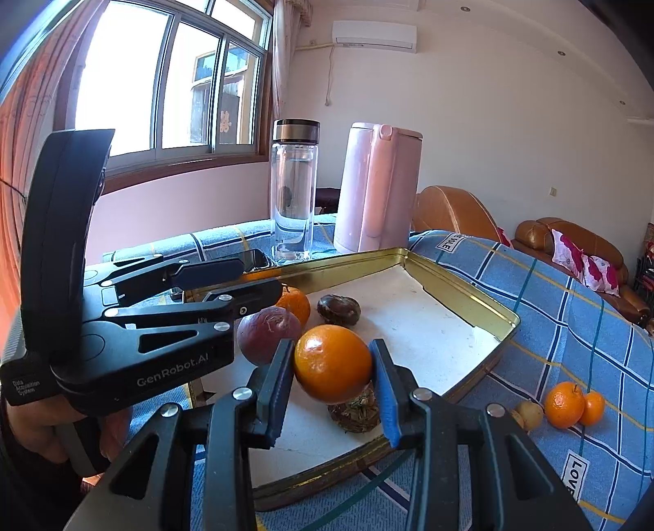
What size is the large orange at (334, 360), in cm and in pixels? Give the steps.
Real size ~ 3.3 cm
Endpoints: (304, 391), (359, 336)
Apparent size = sqrt((359 - 304)**2 + (391 - 336)**2) = 78 px
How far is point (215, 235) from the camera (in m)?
0.394
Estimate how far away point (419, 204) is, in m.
1.715
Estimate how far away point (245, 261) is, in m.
0.360
